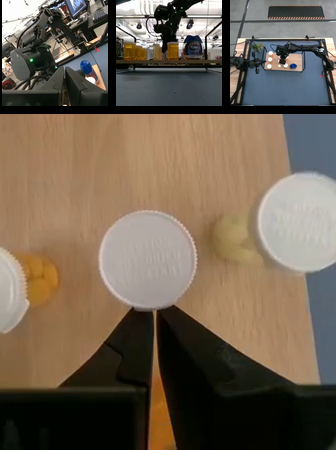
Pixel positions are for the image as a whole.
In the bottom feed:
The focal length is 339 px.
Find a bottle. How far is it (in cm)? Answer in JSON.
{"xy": [147, 259], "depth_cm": 9.2}
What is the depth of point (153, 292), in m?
0.092
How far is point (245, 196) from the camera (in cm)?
15.4
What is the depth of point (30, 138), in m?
0.154
